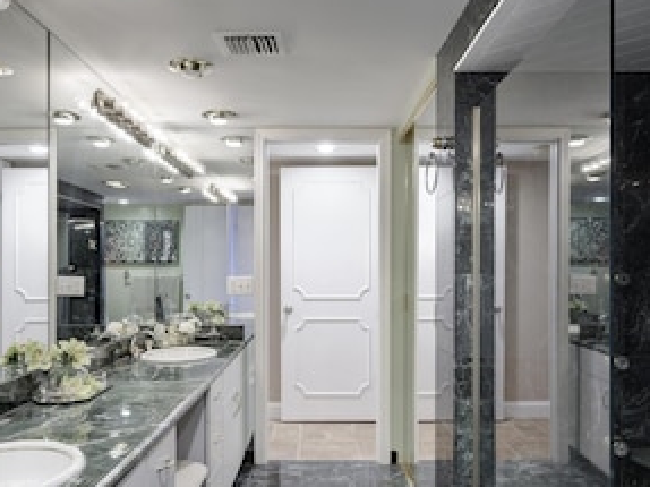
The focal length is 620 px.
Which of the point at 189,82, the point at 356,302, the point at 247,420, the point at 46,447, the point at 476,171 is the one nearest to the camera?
the point at 46,447

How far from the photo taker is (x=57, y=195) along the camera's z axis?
271 centimetres

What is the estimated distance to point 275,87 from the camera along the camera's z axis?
3.28m

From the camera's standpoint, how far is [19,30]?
7.46 ft

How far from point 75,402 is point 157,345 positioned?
1636mm

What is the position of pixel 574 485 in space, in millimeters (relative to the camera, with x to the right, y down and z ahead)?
(764, 754, 1883)

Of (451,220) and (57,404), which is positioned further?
(451,220)

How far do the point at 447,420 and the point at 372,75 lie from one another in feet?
5.53

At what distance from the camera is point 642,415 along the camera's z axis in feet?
8.67

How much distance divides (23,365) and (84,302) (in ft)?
2.79

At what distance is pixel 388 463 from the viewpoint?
13.6 ft

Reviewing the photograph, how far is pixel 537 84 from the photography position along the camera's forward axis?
217 centimetres

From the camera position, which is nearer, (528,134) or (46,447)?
(46,447)

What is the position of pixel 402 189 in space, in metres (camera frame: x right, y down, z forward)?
(0.50, -0.34, 4.26)

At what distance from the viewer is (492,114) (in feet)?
8.34

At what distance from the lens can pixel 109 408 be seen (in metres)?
2.09

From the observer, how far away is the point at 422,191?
3.65 metres

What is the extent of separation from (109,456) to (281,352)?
12.0 feet

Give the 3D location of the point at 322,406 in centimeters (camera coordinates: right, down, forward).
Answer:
(-3, 141, 520)

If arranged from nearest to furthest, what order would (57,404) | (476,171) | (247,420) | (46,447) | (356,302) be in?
(46,447) < (57,404) < (476,171) < (247,420) < (356,302)

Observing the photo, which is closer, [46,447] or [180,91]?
[46,447]

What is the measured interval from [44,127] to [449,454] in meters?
2.20

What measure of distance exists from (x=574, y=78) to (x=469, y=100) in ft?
2.57
